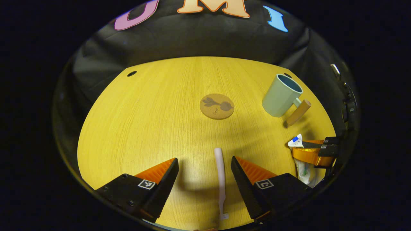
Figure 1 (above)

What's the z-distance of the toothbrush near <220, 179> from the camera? Around 137mm
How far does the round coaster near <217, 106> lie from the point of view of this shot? Around 231mm
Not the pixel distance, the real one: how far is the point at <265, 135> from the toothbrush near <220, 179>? Around 136mm
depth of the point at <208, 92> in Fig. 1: Around 266mm
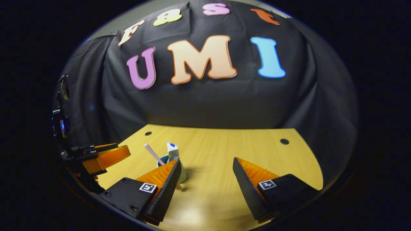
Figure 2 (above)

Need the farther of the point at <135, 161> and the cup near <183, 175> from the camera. The point at <135, 161>
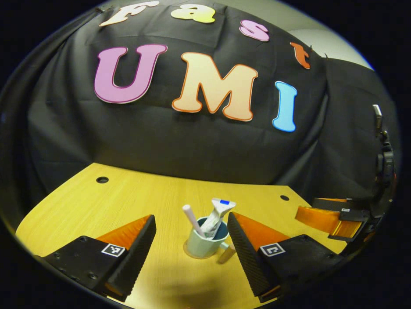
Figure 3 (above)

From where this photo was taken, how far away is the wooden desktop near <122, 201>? Around 355mm
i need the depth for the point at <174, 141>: Around 543mm
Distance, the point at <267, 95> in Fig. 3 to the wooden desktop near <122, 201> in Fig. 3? Around 747mm
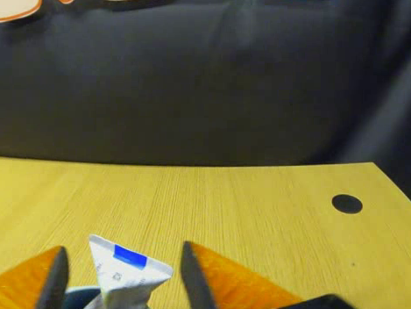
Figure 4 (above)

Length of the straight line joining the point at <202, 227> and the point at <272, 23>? Around 387mm
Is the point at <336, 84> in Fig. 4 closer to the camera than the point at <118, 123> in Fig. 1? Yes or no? No
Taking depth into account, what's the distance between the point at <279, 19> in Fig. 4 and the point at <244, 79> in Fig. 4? Around 138mm
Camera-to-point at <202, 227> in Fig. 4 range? Around 379mm
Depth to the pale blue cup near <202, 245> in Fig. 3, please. Around 206mm
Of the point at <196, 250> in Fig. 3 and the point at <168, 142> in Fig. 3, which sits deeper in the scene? The point at <168, 142> in Fig. 3
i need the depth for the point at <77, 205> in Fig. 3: Around 252mm
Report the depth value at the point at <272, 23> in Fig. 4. Around 431mm
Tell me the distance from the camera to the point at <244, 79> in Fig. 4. Around 476mm
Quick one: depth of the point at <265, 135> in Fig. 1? Around 189mm
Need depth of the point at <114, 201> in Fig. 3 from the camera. Around 342mm
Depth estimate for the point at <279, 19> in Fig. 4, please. Around 428mm
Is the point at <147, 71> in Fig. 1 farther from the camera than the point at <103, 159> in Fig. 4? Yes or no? No
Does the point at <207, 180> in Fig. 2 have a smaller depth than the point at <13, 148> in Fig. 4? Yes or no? Yes
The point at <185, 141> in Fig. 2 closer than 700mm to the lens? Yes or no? Yes
